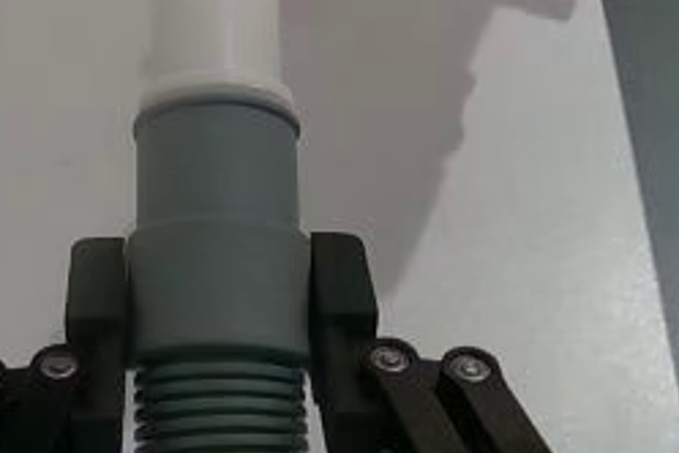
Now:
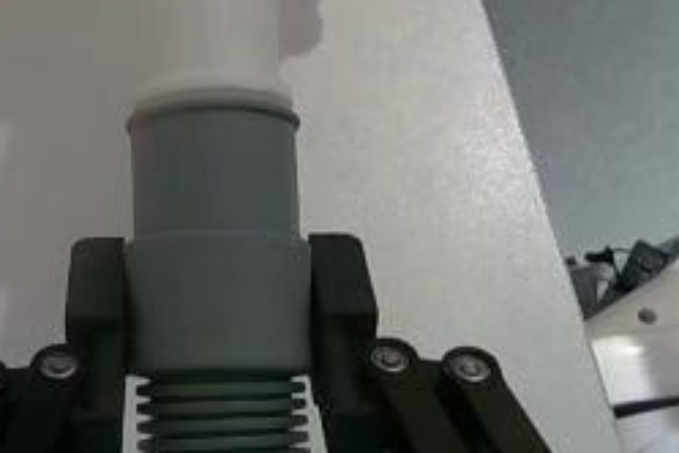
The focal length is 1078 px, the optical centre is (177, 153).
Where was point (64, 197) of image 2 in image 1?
hidden
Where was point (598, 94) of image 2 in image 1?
out of view
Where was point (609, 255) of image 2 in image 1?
out of view
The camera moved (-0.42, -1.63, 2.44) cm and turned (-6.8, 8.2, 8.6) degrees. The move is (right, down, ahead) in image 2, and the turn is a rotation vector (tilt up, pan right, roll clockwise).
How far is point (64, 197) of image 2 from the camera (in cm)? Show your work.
Same point in image 1: hidden, so can't triangulate
Estimated depth ≈ 24.3 cm
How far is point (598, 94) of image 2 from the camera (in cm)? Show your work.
Same point in image 1: out of view, so can't triangulate
Estimated depth ≈ 96.5 cm
